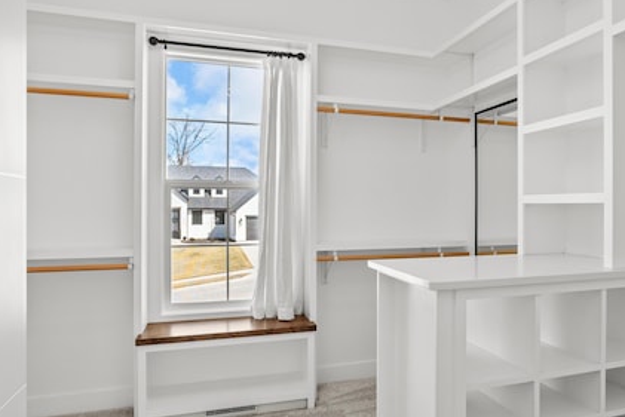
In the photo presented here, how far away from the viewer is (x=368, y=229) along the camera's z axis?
337 cm

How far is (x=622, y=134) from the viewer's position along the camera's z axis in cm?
173

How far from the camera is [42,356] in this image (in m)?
3.00

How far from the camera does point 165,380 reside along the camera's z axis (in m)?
3.09

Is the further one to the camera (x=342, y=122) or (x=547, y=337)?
(x=342, y=122)

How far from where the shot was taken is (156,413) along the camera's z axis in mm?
2777

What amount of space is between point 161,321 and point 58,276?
646mm

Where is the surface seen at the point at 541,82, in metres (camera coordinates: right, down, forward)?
(1.16, -0.64, 2.26)

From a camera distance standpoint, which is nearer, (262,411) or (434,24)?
(262,411)

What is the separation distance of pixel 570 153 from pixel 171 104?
2470 millimetres

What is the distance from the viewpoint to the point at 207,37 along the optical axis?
3118 mm

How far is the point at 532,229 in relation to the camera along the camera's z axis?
2.30 m

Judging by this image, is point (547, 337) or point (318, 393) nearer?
point (547, 337)

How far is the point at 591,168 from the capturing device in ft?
7.13

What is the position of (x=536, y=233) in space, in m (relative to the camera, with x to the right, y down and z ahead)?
(1.16, 0.13, 2.30)

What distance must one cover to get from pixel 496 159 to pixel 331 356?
1786 mm

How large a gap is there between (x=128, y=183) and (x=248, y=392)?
1.50 m

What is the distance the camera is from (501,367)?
5.75 feet

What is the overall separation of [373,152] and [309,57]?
2.58 ft

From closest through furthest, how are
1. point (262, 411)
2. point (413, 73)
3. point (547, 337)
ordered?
1. point (547, 337)
2. point (262, 411)
3. point (413, 73)

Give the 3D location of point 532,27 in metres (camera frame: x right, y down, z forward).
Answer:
(1.13, -0.93, 2.29)

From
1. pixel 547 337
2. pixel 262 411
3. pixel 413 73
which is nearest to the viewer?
pixel 547 337

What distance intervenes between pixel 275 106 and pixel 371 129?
2.37 feet
